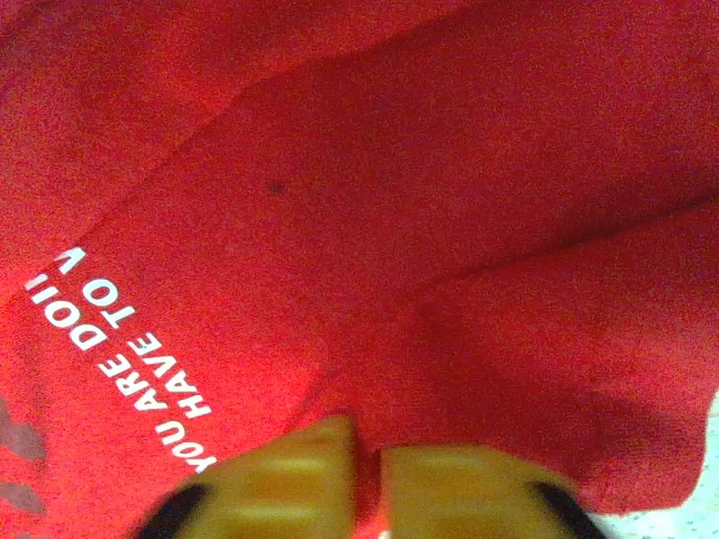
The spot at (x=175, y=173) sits 3 in from the camera.
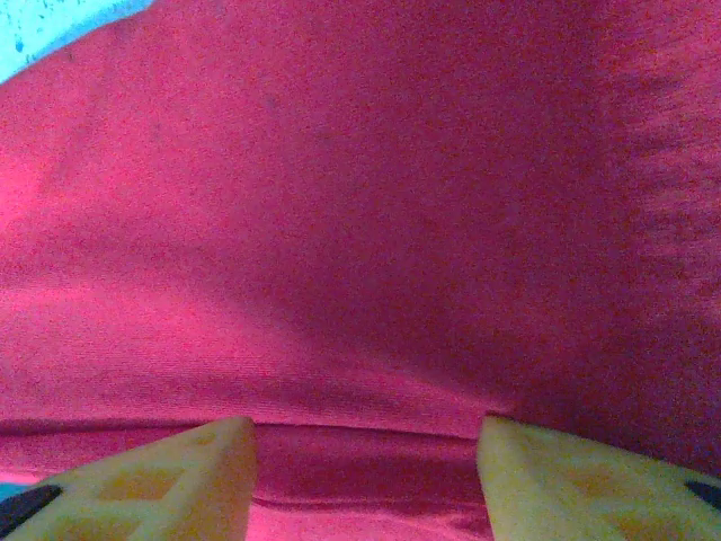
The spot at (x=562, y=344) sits 3 in from the camera.
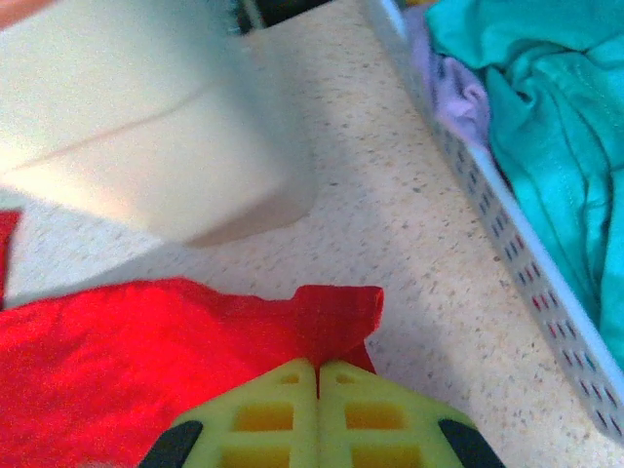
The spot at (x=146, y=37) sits 4 in from the camera.
